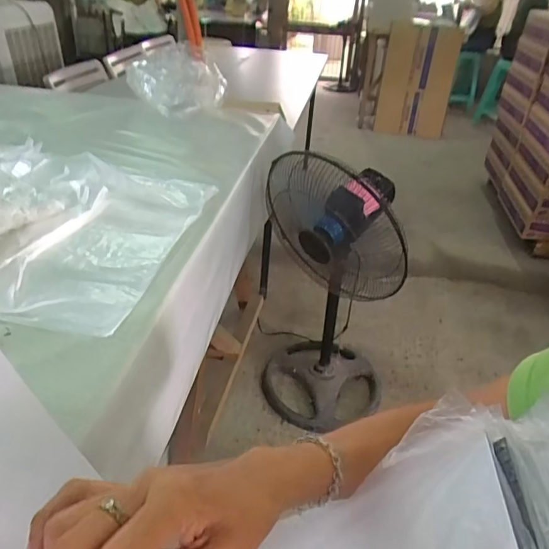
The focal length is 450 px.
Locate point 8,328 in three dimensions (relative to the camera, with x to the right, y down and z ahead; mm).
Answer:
(-295, 60, 501)

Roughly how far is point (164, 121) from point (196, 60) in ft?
0.594

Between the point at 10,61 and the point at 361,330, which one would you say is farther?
the point at 10,61

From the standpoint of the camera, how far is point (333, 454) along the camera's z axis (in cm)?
30.7

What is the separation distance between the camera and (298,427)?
131.9 centimetres

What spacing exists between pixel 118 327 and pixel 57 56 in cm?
204.3

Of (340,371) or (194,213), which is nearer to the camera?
(194,213)

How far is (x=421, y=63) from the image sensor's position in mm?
2530

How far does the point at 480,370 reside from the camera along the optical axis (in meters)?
1.491

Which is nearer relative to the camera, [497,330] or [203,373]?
[203,373]

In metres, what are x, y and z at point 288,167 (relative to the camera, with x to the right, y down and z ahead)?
(0.032, -0.240, 1.013)

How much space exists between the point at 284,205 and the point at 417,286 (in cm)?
101.1

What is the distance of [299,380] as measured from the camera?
1.431 meters

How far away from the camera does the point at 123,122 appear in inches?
46.43

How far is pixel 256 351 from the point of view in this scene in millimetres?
1564

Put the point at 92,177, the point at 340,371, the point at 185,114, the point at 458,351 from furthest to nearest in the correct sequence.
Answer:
the point at 458,351 > the point at 340,371 > the point at 185,114 > the point at 92,177

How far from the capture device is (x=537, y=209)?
5.929 feet

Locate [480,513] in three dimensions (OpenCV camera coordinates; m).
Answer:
(0.110, 0.128, 0.242)

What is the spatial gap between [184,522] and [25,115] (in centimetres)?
125.6

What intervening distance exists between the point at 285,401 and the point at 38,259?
37.67 inches

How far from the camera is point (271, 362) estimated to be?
151.1 cm

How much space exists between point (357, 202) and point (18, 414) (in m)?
0.806

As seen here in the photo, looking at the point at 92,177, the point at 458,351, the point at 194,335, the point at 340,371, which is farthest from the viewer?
the point at 458,351
